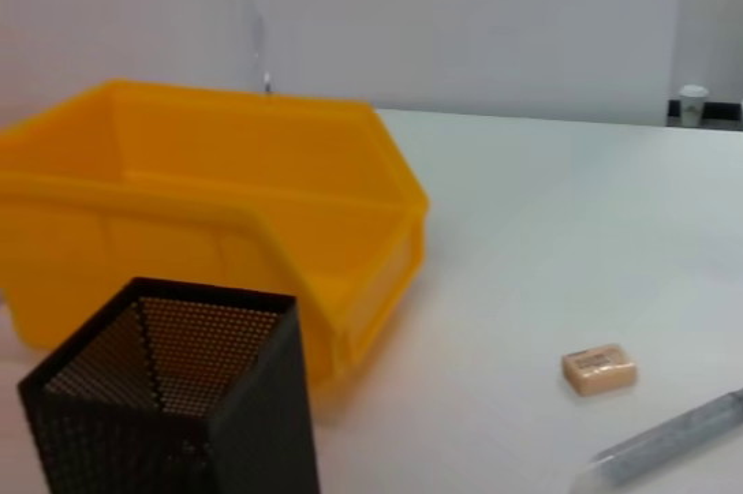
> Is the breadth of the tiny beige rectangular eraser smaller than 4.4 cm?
Yes.
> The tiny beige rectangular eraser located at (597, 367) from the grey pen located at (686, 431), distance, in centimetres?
6
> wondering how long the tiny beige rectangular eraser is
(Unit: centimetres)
4
